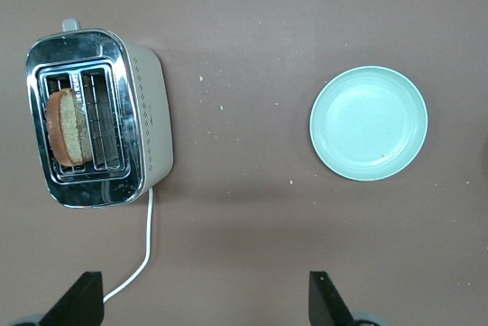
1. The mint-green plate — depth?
The camera depth at the mint-green plate is 613 millimeters.
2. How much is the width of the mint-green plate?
For the mint-green plate, the width is 199 millimeters.
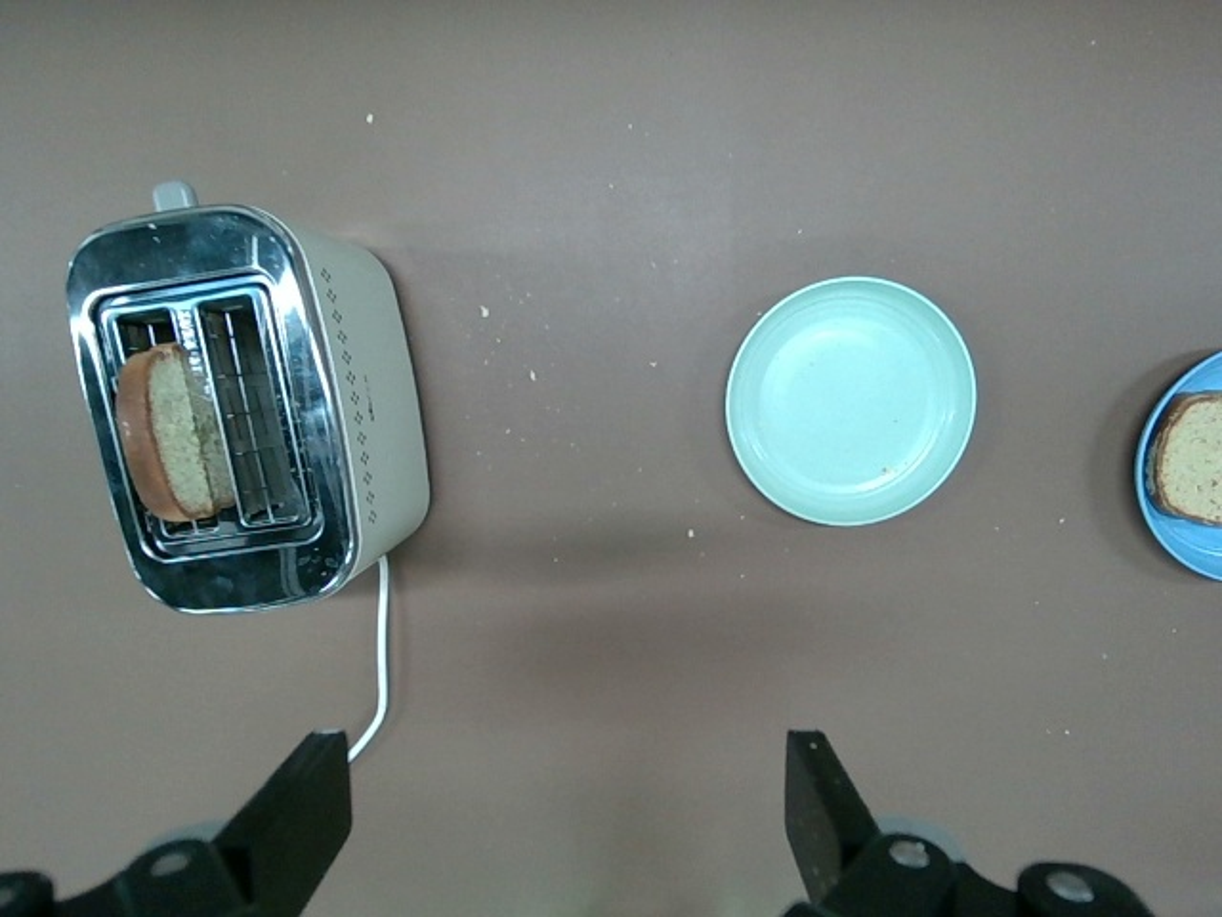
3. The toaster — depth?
The camera depth at the toaster is 489 millimeters.
